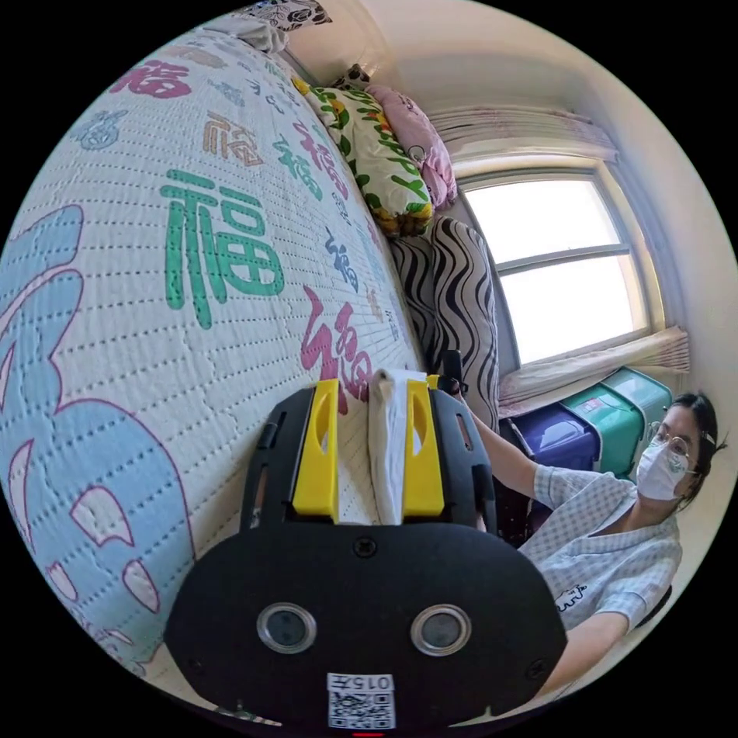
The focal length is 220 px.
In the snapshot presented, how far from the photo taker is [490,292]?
793 millimetres

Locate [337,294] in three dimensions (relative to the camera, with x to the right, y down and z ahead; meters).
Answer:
(-0.032, -0.075, 0.211)

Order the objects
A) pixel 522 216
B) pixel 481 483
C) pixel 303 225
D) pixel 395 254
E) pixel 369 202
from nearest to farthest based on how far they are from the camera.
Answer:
pixel 481 483 → pixel 303 225 → pixel 369 202 → pixel 395 254 → pixel 522 216

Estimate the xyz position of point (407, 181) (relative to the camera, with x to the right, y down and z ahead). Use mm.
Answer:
(145, -713, 645)

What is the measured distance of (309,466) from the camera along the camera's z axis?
73mm

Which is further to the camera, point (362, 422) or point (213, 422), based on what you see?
point (362, 422)

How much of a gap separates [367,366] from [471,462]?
0.175m

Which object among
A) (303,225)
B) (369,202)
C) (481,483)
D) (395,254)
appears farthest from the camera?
(395,254)

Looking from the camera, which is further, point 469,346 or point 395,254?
point 395,254

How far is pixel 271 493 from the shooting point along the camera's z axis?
63mm

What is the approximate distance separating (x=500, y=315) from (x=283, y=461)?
1.332 metres

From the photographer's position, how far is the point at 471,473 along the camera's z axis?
6.8cm

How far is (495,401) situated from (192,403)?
918 millimetres

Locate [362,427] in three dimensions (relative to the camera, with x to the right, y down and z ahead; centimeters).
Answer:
(-0.6, 5.4, 19.6)

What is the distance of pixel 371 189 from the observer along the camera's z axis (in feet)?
2.075

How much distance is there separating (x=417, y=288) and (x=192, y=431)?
958mm

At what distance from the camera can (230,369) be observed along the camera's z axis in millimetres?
89

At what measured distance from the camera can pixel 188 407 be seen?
0.215 feet

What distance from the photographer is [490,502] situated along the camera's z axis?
59mm

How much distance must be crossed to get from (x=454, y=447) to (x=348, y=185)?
63.1 cm

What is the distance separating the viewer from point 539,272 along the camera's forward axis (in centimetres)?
112.5

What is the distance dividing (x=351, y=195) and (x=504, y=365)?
1139 mm

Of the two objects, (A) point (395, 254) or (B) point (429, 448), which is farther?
(A) point (395, 254)
